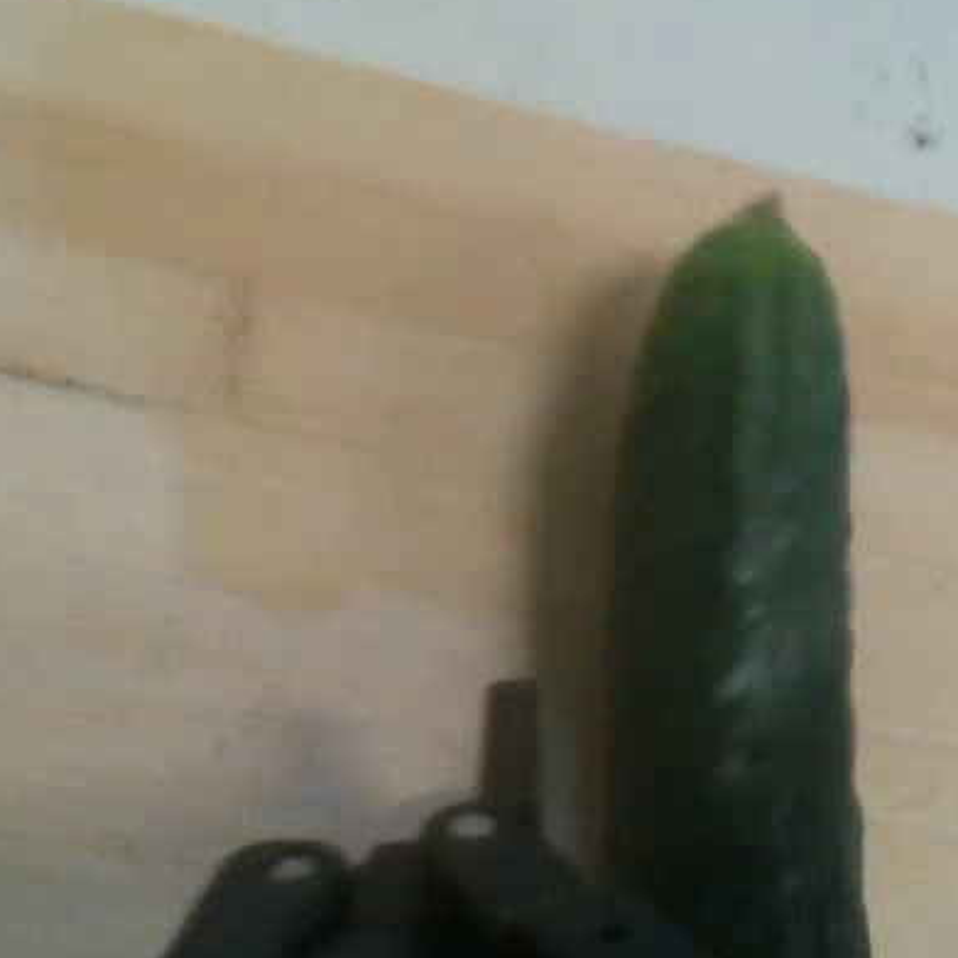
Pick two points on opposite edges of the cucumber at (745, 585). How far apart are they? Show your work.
True size: about 3.7 cm
Endpoints: (606, 591), (850, 581)
Apparent size = sqrt((850 - 606)^2 + (591 - 581)^2) = 244 px
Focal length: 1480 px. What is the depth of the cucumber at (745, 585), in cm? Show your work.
Depth = focal length * true size / apparent size = 1480 * 3.7 / 244 = 22.4 cm
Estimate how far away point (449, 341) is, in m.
0.255
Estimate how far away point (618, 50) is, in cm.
28.1
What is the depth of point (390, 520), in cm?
24.7
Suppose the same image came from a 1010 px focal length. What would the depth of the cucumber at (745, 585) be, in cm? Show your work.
Depth = focal length * true size / apparent size = 1010 * 3.7 / 244 = 15.3 cm
